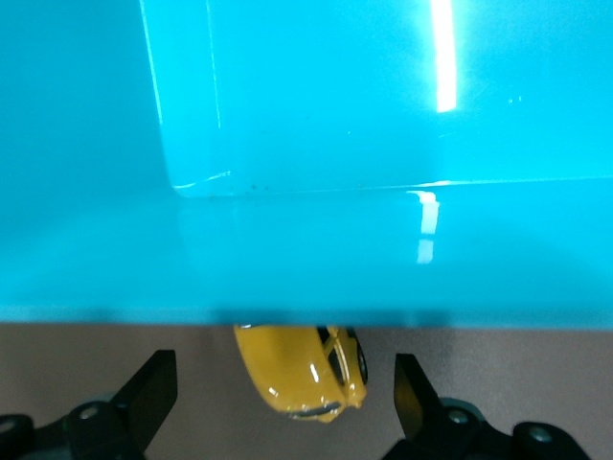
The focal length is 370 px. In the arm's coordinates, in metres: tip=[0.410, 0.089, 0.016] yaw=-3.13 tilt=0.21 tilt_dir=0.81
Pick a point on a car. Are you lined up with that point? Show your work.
Car: pixel (304, 372)
Spot straight below the gripper: (286, 374)
Offset right in the picture ≈ 0.009 m
Offset up in the picture ≈ 0.006 m
Picture right, in the arm's axes = (cos(yaw), sin(yaw)) = (cos(-3.13), sin(-3.13)) = (-1.000, -0.012)
Picture up, in the arm's axes = (-sin(yaw), cos(yaw)) = (0.012, -1.000)
Move = offset right × picture right + offset up × picture up = 0.009 × (-1.000, -0.012) + 0.006 × (0.012, -1.000) = (-0.009, -0.006) m
Goal = tip + move = (0.410, 0.089) + (-0.009, -0.006) = (0.401, 0.083) m
Length of the move = √((-0.009)² + (-0.006)²) = 0.011 m
Lined up (within 0.02 m)? 0.011 < 0.02, so yes
